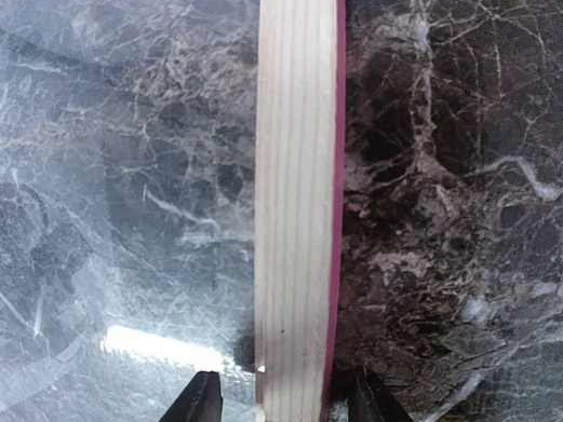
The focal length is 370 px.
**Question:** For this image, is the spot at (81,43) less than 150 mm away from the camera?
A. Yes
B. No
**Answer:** A

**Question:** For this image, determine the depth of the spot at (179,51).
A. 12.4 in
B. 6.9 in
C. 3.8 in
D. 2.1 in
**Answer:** C

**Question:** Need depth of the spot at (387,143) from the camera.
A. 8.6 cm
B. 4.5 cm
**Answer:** A

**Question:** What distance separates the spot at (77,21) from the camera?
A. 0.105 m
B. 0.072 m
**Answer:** A

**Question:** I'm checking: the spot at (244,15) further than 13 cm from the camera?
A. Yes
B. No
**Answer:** B

